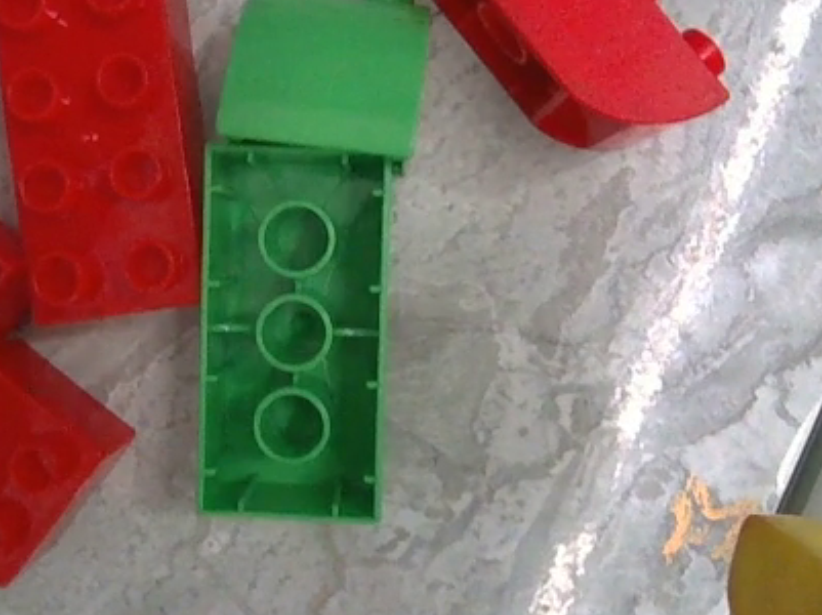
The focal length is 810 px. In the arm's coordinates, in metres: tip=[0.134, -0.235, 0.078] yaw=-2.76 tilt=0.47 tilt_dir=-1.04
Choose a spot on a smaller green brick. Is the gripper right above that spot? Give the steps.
Smaller green brick: at (326, 78)
Spot straight below the gripper: (374, 465)
Error right in the image: about -0.006 m
Error up in the image: about 0.066 m
Image right, in the arm's axes = (cos(yaw), sin(yaw)) = (cos(-2.76), sin(-2.76)) = (-0.928, -0.372)
Image up, in the arm's axes = (-sin(yaw), cos(yaw)) = (0.372, -0.928)
Move = error right * image right + error up * image up = -0.006 * (-0.928, -0.372) + 0.066 * (0.372, -0.928) = (0.030, -0.059) m
Goal = tip + move = (0.134, -0.235) + (0.030, -0.059) = (0.164, -0.294) m
Length of the move = sqrt(0.030^2 + (-0.059)^2) = 0.066 m
Lined up (within 0.02 m)? 0.066 >= 0.02, so no
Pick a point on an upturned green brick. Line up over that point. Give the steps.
Upturned green brick: at (294, 359)
Spot straight below the gripper: (374, 465)
Error right in the image: about -0.013 m
Error up in the image: about 0.019 m
Image right, in the arm's axes = (cos(yaw), sin(yaw)) = (cos(-2.76), sin(-2.76)) = (-0.928, -0.372)
Image up, in the arm's axes = (-sin(yaw), cos(yaw)) = (0.372, -0.928)
Move = error right * image right + error up * image up = -0.013 * (-0.928, -0.372) + 0.019 * (0.372, -0.928) = (0.019, -0.013) m
Goal = tip + move = (0.134, -0.235) + (0.019, -0.013) = (0.153, -0.248) m
Length of the move = sqrt(0.019^2 + (-0.013)^2) = 0.023 m
Lined up before moving (within 0.02 m)? 0.023 >= 0.02, so no
